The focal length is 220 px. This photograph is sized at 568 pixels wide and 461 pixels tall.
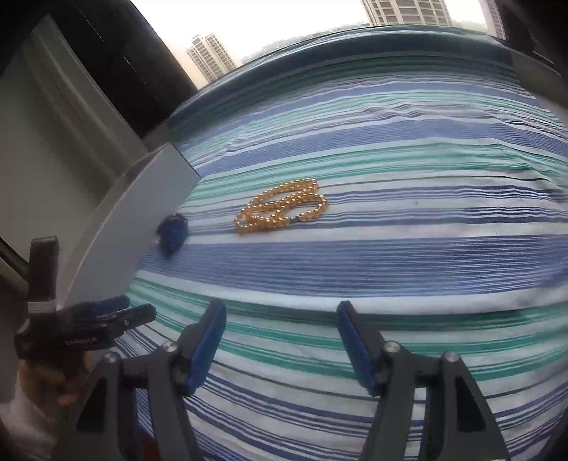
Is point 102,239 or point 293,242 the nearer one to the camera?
point 293,242

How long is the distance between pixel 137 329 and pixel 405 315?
0.30 meters

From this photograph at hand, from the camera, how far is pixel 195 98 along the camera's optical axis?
0.62m

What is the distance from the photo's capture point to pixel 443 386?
4.8 cm

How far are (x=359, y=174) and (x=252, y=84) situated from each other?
0.51 m

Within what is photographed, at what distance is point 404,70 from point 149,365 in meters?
0.65

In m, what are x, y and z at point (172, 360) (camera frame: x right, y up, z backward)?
(-0.042, -0.046, -0.065)

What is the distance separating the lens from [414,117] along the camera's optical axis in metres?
0.24

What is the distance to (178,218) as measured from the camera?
0.967 ft

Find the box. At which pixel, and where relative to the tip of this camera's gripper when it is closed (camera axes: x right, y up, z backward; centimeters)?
[142,213], offset (-25.3, 8.2, -20.4)

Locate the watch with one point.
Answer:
[173, 231]

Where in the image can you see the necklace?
(280, 211)

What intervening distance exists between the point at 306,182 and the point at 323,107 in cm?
22.9

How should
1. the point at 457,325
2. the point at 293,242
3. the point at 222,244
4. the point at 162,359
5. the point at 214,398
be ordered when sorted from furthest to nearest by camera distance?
the point at 222,244 → the point at 293,242 → the point at 214,398 → the point at 457,325 → the point at 162,359

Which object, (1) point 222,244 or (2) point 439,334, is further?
(1) point 222,244

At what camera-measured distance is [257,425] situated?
11.5 cm

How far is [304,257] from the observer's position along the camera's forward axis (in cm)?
18.7

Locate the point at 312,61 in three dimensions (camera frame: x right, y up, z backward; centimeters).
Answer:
(7.7, 46.2, -42.8)

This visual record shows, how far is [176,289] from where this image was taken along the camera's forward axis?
23.5 cm

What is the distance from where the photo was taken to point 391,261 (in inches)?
5.94
